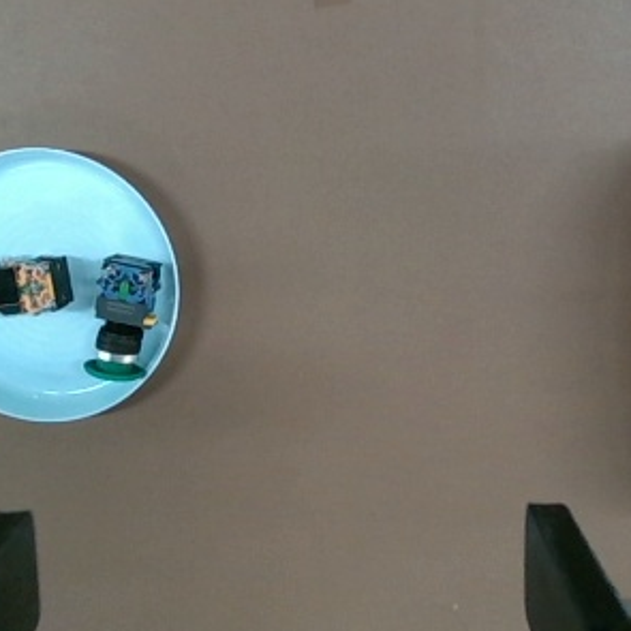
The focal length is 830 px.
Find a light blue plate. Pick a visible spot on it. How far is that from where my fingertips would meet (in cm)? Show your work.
Where the fingertips would meet: pixel (286, 523), depth ≈ 16.4 cm
Light blue plate: pixel (28, 202), depth ≈ 55.8 cm
Forward = object depth - fingertip depth = 55.8 - 16.4 = 39.4 cm
Right of the fingertips ≈ -19.8 cm
Down from the fingertips ≈ -6.8 cm
Distance = √(forward² + right² + down²) = √(39.4² + (-19.8)² + (-6.8)²) = 44.6 cm
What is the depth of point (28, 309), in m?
0.54
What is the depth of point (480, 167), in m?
0.54
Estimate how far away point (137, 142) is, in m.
0.55
